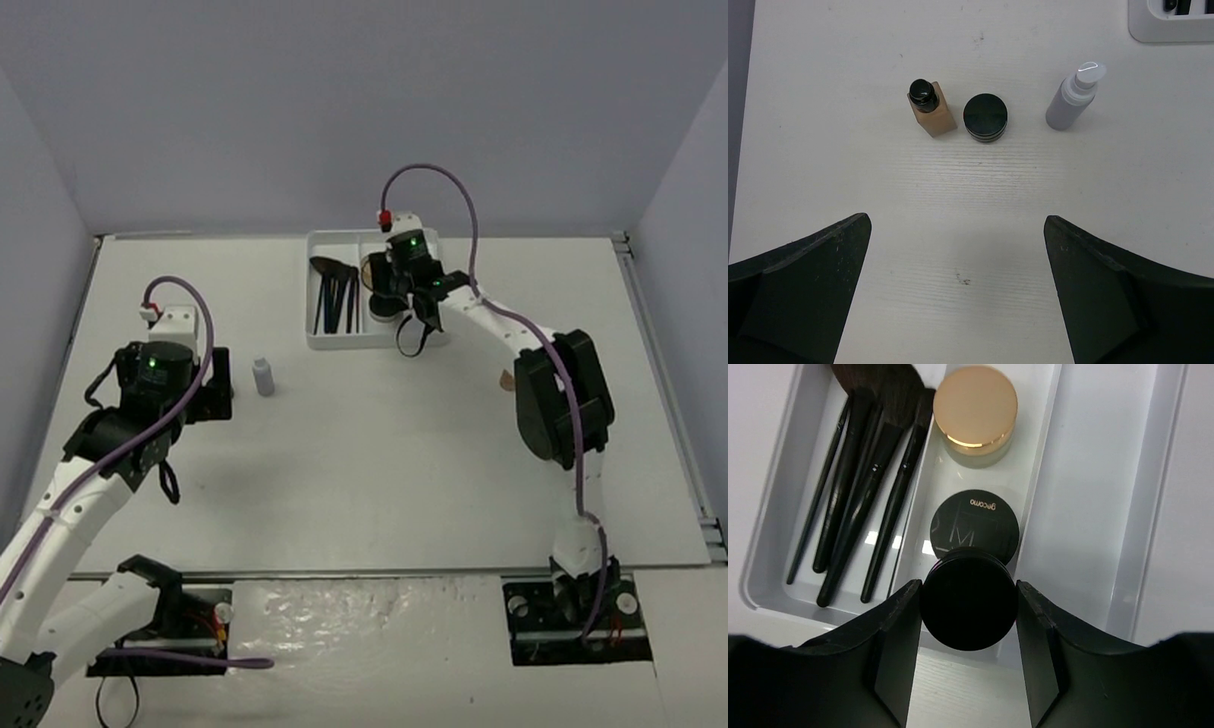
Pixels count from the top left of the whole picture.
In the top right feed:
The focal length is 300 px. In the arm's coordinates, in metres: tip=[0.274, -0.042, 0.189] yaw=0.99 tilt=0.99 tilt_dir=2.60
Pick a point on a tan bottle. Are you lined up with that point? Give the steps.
Tan bottle: pixel (932, 108)
Where the gripper would land if lowered straight down: (973, 218)
Offset right in the picture ≈ -0.034 m
Offset up in the picture ≈ 0.097 m
Picture right, in the arm's axes = (cos(yaw), sin(yaw)) = (cos(0.99), sin(0.99)) = (0.549, 0.836)
Picture up, in the arm's axes = (-sin(yaw), cos(yaw)) = (-0.836, 0.549)
Move = offset right × picture right + offset up × picture up = -0.034 × (0.549, 0.836) + 0.097 × (-0.836, 0.549) = (-0.100, 0.025) m
New position = tip + move = (0.274, -0.042) + (-0.100, 0.025) = (0.174, -0.017) m
Distance to move = √((-0.100)² + 0.025²) = 0.103 m
Lined up (within 0.02 m)? 0.103 ≥ 0.02, so no
